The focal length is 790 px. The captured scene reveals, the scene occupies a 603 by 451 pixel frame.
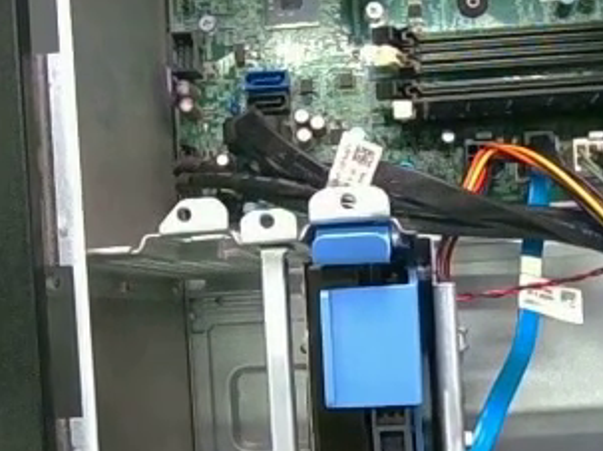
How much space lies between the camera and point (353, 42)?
1.050 feet

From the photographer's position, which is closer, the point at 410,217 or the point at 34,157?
the point at 34,157

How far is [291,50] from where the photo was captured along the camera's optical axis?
1.059 feet

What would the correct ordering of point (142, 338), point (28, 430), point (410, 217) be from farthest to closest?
point (142, 338) → point (410, 217) → point (28, 430)

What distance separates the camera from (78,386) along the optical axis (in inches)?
6.55

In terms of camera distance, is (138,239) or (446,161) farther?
(446,161)

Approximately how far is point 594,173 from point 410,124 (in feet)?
0.241

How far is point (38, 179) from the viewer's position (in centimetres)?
16.9

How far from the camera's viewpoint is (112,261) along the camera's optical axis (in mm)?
199

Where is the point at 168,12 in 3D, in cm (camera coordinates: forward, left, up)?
(32.8, 5.2, 8.3)

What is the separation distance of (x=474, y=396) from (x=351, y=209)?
6.88 inches

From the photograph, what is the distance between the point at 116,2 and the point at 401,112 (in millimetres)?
103

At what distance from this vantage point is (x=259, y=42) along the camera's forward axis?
1.065 feet

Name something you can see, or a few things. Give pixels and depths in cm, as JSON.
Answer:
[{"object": "disk", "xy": [373, 336], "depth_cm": 16.9}, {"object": "green motherboard", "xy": [538, 6], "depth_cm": 31.1}]

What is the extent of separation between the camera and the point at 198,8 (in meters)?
0.329

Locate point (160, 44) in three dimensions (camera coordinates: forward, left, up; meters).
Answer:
(0.313, 0.052, 0.067)

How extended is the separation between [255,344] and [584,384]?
136 millimetres

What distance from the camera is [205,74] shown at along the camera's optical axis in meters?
0.325
